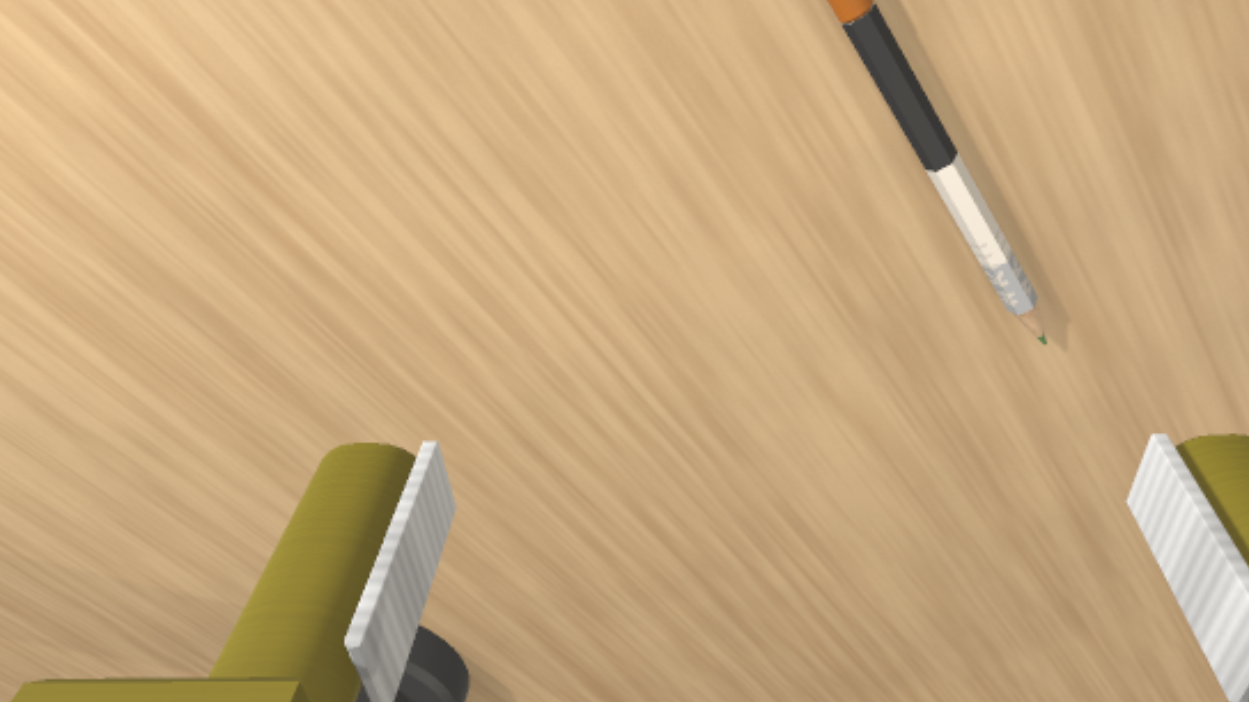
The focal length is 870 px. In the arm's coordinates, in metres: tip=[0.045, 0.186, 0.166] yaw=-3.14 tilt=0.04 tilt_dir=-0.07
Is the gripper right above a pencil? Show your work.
Pencil: pixel (928, 136)
Spot straight below the gripper: (774, 54)
Gap right in the image ≈ 0.040 m
Gap up in the image ≈ -0.019 m
Image right, in the arm's axes = (cos(yaw), sin(yaw)) = (cos(-3.14), sin(-3.14)) = (-1.000, -0.002)
Image up, in the arm's axes = (-sin(yaw), cos(yaw)) = (0.002, -1.000)
Move = gap right × image right + gap up × image up = 0.040 × (-1.000, -0.002) + (-0.019) × (0.002, -1.000) = (-0.040, 0.019) m
Goal = tip + move = (0.045, 0.186) + (-0.040, 0.019) = (0.005, 0.205) m
Length of the move = √((-0.040)² + 0.019²) = 0.044 m
Lined up (within 0.02 m)? 0.044 ≥ 0.02, so no
